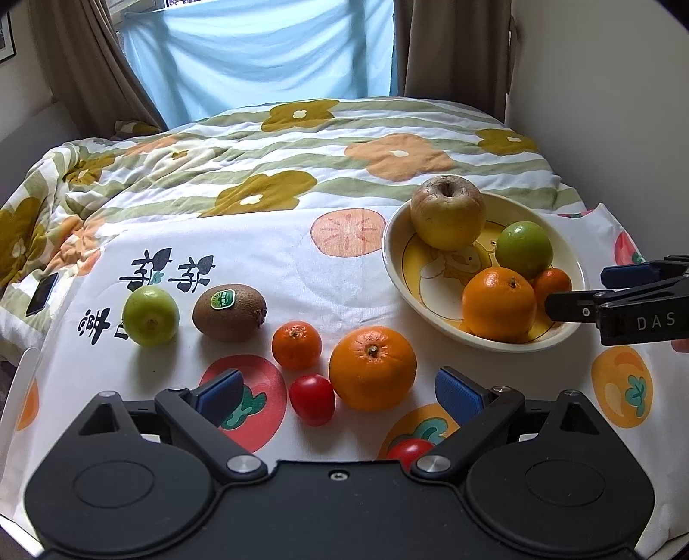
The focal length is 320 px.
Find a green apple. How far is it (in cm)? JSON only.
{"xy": [149, 313], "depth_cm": 23.2}
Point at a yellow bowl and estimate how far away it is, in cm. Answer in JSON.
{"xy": [431, 278], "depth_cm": 28.0}
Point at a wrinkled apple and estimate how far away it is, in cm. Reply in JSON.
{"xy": [448, 209], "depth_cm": 25.2}
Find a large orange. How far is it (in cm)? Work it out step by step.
Location: (374, 360)
Endpoints: (329, 368), (416, 368)
Apparent size = 416 - 329 = 87 px
True size ≈ 5.6 cm
Distance = focal length × true size / apparent size = 320 × 5.6 / 87 = 20.6 cm
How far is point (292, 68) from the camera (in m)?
1.210
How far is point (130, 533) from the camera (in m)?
0.035
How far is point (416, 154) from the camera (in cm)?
79.6
